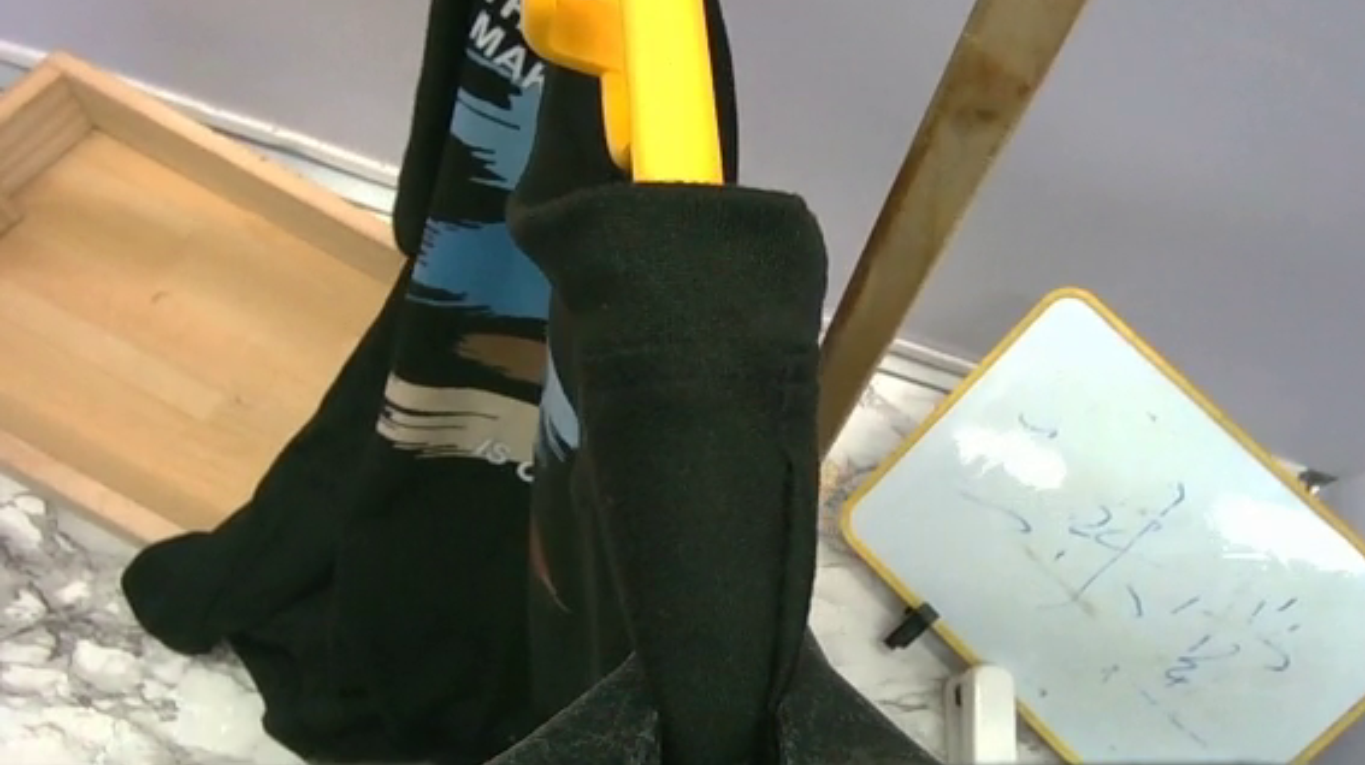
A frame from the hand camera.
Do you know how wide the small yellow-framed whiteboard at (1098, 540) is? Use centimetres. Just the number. 20.6
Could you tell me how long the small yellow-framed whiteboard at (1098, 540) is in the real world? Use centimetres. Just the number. 29.7
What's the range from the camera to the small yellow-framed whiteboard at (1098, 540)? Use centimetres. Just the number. 57.0
